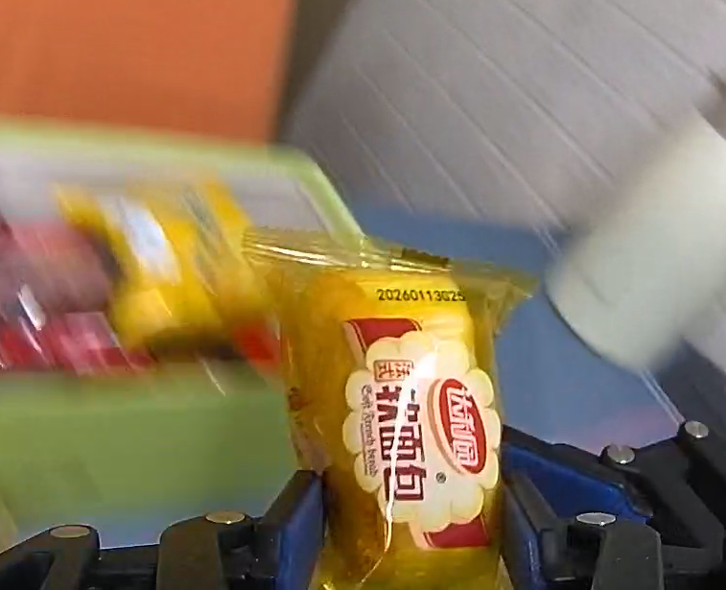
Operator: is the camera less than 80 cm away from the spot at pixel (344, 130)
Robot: no
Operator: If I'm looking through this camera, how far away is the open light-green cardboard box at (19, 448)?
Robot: 22.0 cm
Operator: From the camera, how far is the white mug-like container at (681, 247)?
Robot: 53.8 cm
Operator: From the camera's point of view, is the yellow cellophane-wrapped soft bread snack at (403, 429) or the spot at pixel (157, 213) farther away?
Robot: the spot at pixel (157, 213)
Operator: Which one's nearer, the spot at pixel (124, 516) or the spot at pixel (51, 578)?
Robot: the spot at pixel (51, 578)
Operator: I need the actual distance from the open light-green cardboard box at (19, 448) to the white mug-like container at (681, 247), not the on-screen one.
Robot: 49.8 cm
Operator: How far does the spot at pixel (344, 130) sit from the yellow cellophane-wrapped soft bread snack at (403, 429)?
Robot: 102.5 cm
